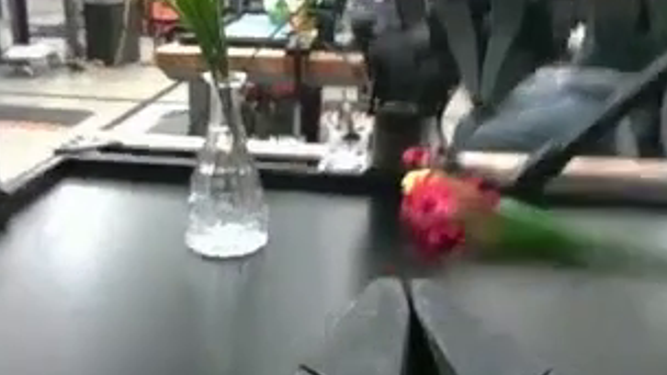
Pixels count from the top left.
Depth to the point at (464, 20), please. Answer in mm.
428 millimeters

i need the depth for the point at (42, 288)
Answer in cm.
53.5 centimeters

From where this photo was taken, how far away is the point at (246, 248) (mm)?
589 millimeters

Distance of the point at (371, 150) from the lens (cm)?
77.9 centimeters

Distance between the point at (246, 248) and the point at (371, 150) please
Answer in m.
0.239 meters

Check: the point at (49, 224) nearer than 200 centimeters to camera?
Yes

